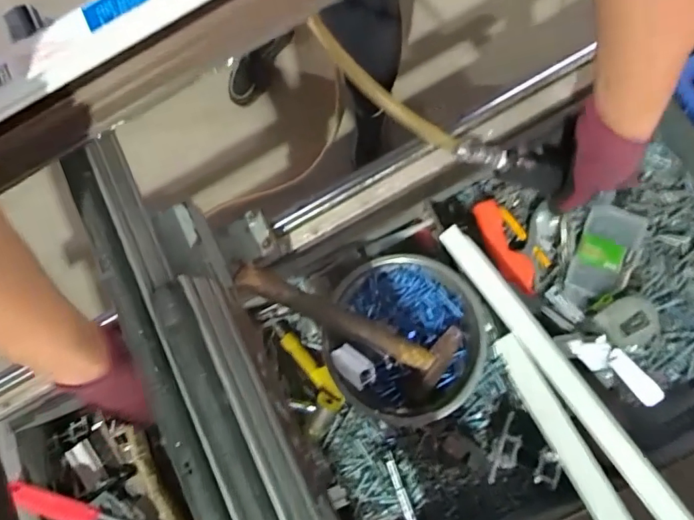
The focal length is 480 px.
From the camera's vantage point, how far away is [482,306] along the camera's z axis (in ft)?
1.948

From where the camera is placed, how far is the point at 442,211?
0.669 m

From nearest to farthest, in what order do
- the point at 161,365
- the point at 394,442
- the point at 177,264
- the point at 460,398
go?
the point at 161,365, the point at 177,264, the point at 460,398, the point at 394,442

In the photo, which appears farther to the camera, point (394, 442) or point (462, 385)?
point (394, 442)

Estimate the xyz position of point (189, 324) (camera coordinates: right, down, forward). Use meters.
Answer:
(-0.118, 0.048, 0.369)

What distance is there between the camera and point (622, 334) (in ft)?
1.973

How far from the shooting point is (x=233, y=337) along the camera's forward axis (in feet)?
1.369

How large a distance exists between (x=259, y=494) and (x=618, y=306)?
19.22 inches

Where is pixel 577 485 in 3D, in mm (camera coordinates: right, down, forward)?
(261, 253, 558)

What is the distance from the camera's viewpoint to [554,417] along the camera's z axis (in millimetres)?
562

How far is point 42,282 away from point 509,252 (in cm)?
53.0

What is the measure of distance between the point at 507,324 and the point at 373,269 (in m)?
0.183

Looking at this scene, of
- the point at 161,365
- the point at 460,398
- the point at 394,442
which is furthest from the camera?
the point at 394,442

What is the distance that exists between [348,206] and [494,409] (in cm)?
35.4

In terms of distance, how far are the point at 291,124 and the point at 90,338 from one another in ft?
3.189

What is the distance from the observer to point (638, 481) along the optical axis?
538mm

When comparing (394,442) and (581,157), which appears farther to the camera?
(394,442)

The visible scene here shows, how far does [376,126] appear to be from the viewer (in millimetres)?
1141

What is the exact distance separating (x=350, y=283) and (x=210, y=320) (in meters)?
0.273

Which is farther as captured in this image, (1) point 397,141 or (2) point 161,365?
(1) point 397,141

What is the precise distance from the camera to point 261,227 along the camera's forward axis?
0.482 metres

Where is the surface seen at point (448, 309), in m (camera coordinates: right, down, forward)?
(0.135, 0.065, 0.649)

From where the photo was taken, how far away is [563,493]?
2.036 ft
